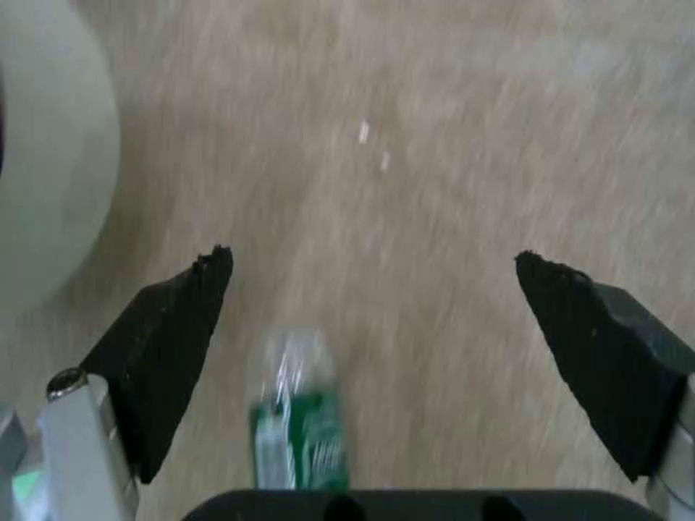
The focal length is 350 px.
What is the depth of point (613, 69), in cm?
33.3
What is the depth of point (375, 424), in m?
0.258
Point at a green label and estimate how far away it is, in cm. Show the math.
Location: (295, 431)
Edge pixels: (253, 447), (343, 439)
Size in the image = sqrt((343 - 253)^2 + (447 - 439)^2) = 90 px
True size ≈ 5.4 cm
Depth = focal length * true size / size in the image = 350 * 5.4 / 90 = 21.0 cm
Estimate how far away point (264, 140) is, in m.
0.339
